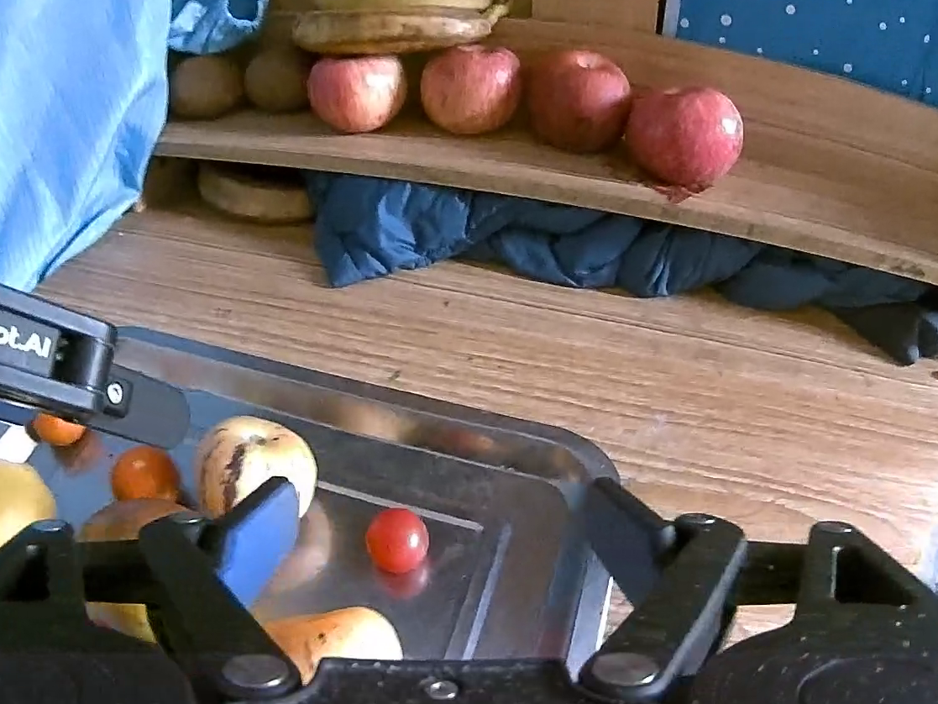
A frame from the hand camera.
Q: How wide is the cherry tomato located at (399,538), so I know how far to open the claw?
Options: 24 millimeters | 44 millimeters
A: 24 millimeters
